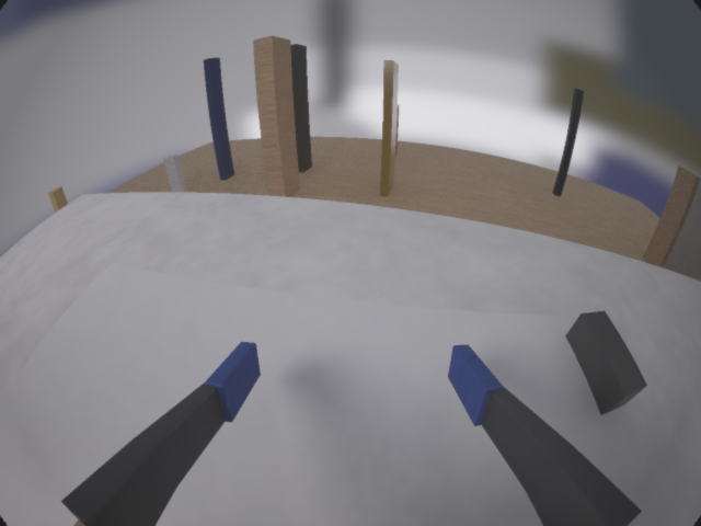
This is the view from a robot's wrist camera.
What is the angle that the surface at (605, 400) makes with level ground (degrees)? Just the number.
90
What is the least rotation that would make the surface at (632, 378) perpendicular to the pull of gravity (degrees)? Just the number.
0
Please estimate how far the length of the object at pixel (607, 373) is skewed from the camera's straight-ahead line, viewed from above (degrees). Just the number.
3
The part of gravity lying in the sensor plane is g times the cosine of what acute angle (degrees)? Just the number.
37
